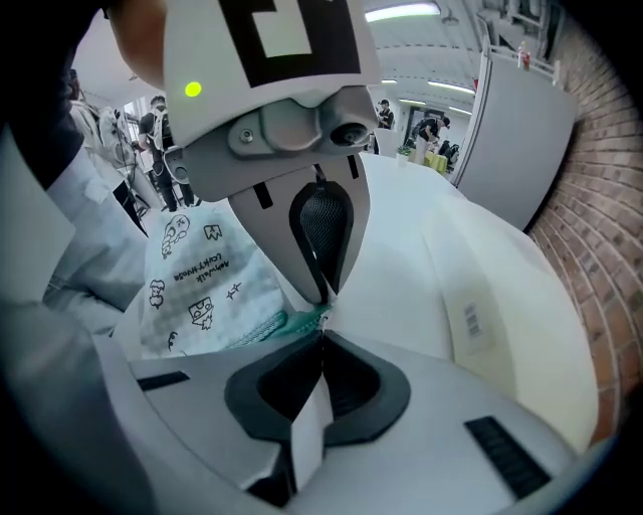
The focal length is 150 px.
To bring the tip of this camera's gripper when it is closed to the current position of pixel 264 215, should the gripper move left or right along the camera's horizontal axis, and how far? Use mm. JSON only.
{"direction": "left", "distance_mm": 31}

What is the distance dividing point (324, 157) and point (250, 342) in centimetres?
13.9

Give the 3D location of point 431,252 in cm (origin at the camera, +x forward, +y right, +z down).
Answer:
(17.8, 14.4, -0.4)

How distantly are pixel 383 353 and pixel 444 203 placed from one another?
0.201 meters

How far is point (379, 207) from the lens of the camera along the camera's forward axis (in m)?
0.266

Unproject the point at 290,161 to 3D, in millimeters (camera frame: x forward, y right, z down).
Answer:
(87, -21, -60)

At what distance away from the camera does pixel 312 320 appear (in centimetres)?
10.8

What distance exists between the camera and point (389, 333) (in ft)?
0.376

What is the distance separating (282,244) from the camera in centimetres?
10.2

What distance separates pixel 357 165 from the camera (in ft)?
0.372

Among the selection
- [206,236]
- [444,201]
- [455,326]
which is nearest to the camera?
[455,326]

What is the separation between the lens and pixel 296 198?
99 mm

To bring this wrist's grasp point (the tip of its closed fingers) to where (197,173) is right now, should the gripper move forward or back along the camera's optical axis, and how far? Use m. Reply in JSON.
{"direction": "back", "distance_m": 0.045}

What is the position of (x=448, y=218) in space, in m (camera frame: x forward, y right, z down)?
(0.144, 0.144, -0.043)

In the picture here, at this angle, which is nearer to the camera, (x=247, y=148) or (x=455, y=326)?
(x=247, y=148)

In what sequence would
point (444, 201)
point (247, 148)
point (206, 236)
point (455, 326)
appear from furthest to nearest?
point (444, 201)
point (206, 236)
point (455, 326)
point (247, 148)

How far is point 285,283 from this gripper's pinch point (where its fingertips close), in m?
0.055

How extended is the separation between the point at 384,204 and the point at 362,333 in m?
0.244

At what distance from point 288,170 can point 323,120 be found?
37 mm

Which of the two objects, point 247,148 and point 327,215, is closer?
point 247,148

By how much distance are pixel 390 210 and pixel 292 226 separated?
22.4cm

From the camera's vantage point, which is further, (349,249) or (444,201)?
(444,201)

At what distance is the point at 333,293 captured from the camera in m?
0.128

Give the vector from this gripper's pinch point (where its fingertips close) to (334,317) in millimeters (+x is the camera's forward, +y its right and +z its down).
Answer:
(18, 16, 0)

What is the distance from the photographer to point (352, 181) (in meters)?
0.114

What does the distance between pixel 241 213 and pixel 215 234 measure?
0.067 metres

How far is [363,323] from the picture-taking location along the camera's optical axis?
12.1 centimetres
